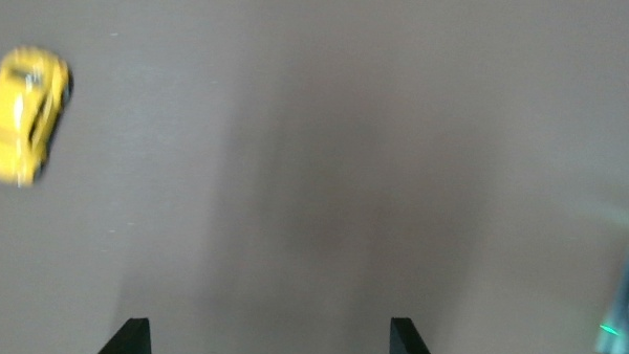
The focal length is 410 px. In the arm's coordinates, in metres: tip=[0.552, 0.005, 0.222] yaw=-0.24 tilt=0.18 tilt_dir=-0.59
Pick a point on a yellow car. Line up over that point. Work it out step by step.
Yellow car: at (31, 86)
Going straight down, the gripper lands at: (244, 202)
Gap right in the picture ≈ -0.167 m
Gap up in the picture ≈ 0.110 m
Picture right, in the arm's axes = (cos(yaw), sin(yaw)) = (cos(-0.24), sin(-0.24)) = (0.971, -0.238)
Picture up, in the arm's axes = (-sin(yaw), cos(yaw)) = (0.238, 0.971)
Move = gap right · picture right + gap up · picture up = -0.167 · (0.971, -0.238) + 0.110 · (0.238, 0.971) = (-0.136, 0.147) m
Target = tip + move = (0.552, 0.005) + (-0.136, 0.147) = (0.416, 0.152) m
Distance to move = √((-0.136)² + 0.147²) = 0.200 m
Already lined up (within 0.02 m)? 0.200 ≥ 0.02, so no
